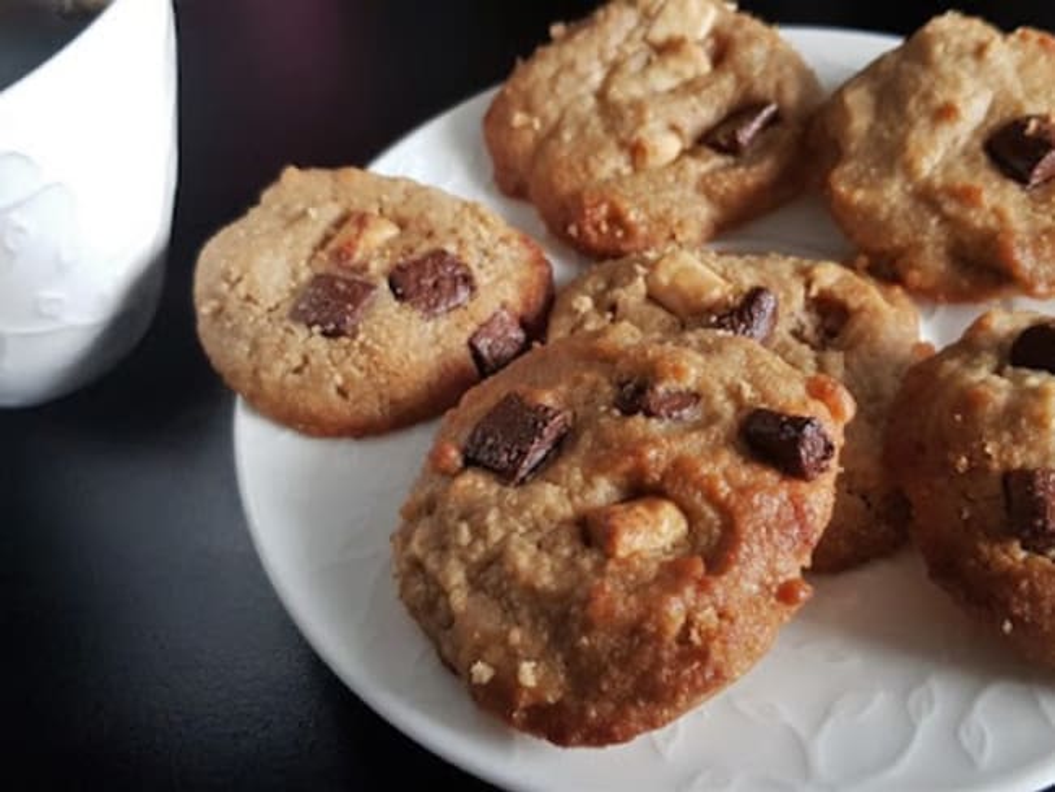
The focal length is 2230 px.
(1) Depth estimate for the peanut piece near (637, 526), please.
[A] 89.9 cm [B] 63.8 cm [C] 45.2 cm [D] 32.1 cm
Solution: D
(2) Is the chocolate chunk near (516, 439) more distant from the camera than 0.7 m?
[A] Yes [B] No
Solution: B
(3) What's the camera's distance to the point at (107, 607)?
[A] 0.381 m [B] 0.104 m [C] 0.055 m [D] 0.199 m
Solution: A
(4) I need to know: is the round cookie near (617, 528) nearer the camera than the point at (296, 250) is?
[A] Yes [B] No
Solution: A
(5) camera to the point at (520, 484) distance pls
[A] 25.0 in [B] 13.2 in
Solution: B
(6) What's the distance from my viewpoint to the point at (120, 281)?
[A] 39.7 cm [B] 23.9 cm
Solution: A
